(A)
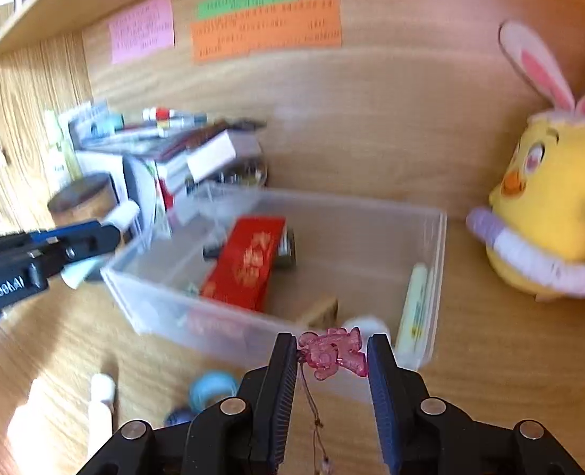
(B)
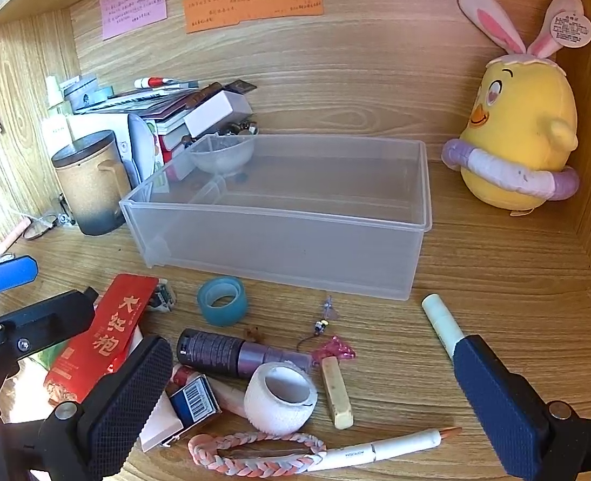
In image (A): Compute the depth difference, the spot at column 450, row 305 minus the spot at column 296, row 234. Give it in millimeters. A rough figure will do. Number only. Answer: -74
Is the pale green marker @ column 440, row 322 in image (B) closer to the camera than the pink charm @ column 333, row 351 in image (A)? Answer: No.
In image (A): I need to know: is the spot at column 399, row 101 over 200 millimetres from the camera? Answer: Yes.
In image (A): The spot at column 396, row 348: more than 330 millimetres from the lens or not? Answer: No.
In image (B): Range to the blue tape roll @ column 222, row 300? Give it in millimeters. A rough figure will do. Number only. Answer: 266
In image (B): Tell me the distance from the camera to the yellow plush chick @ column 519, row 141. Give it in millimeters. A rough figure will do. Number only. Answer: 250
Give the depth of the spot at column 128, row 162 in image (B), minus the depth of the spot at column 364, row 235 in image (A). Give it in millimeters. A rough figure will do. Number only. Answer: 80
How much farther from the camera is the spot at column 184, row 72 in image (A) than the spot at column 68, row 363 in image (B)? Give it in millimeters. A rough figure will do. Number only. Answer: 226
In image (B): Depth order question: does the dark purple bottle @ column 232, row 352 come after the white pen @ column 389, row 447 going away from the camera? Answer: Yes.
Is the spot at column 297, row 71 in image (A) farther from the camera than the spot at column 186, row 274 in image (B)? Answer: Yes.
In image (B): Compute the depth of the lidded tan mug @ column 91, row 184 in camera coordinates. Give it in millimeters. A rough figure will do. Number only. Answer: 336
